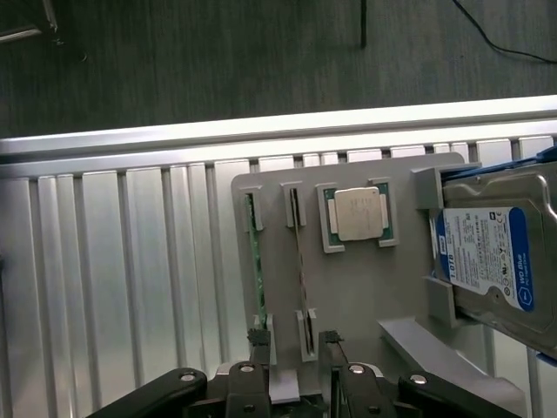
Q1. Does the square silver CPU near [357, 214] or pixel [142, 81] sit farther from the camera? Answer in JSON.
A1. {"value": "pixel [142, 81]"}

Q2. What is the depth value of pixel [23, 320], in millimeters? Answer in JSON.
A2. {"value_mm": 302}

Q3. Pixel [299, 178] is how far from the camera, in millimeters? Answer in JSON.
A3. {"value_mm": 301}

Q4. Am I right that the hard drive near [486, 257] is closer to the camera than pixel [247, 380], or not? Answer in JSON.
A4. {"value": false}

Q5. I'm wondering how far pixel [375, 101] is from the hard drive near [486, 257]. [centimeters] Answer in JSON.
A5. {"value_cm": 105.4}

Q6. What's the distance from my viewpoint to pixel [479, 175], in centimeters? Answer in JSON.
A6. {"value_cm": 22.3}

